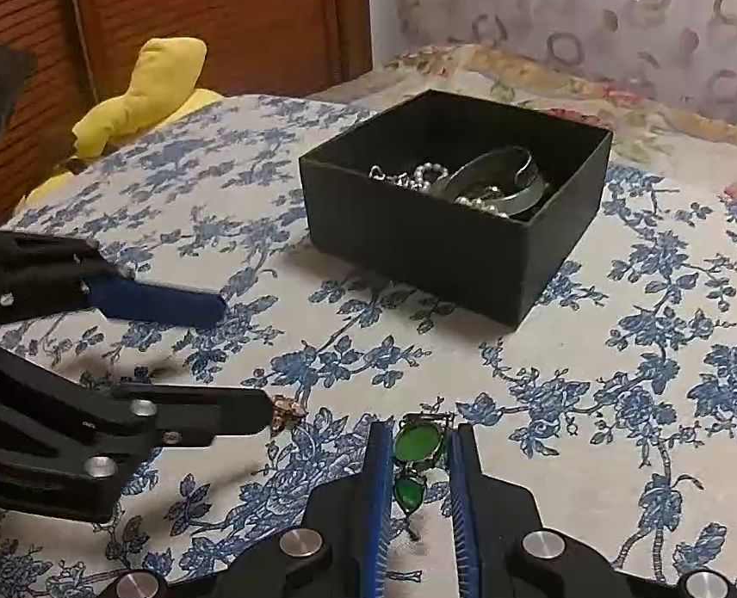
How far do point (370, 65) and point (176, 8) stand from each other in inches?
60.70

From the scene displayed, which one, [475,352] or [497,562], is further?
[475,352]

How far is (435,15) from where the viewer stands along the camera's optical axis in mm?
2094

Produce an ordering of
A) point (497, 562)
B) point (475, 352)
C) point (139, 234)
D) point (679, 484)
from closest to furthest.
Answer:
point (497, 562) < point (679, 484) < point (475, 352) < point (139, 234)

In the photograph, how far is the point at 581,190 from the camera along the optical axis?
0.825 feet

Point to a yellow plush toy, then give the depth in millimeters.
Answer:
[149, 92], 664 millimeters

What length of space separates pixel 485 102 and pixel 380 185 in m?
0.12

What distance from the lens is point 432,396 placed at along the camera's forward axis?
214 millimetres

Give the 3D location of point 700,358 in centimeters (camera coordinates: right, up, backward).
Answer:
(15.3, -2.7, -21.1)

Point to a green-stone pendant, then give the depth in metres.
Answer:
(418, 445), 0.122 metres

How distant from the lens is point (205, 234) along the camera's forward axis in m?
0.33

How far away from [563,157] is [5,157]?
91.1 centimetres

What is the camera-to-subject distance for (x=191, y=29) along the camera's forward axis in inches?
38.12

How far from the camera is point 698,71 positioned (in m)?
1.59

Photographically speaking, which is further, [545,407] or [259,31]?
[259,31]

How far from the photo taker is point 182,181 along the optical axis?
39.5cm

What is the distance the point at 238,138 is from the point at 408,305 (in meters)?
0.27

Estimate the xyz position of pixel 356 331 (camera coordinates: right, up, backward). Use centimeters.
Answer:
(-0.6, -1.5, -24.8)

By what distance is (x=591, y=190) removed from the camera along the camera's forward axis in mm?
269
